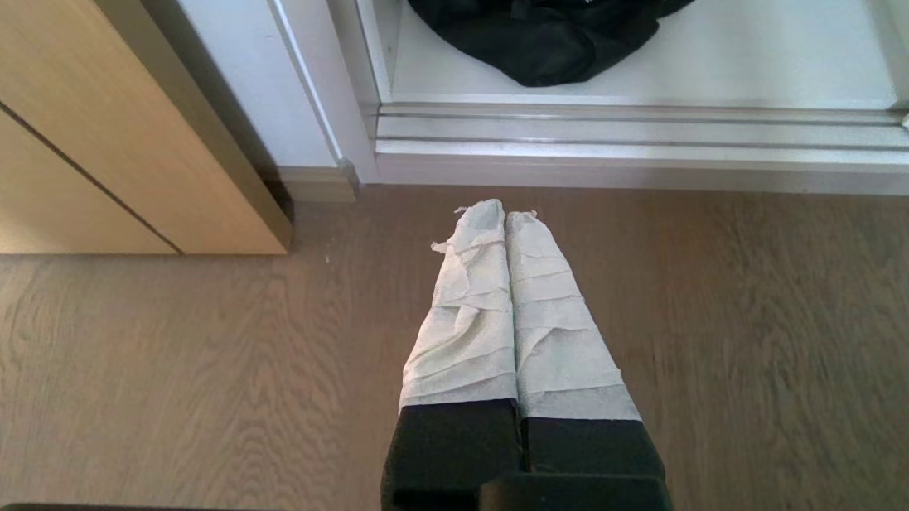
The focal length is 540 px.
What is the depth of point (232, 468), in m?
0.643
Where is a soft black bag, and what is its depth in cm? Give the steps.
Position in the image: (548, 7)
Edge pixels: (417, 13), (672, 13)
Size in the image = 672 - 417 = 255 px
True size ≈ 38.2 cm
Depth = focal length × true size / size in the image = 540 × 38.2 / 255 = 80.9 cm
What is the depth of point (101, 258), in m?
0.772
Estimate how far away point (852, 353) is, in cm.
67.5
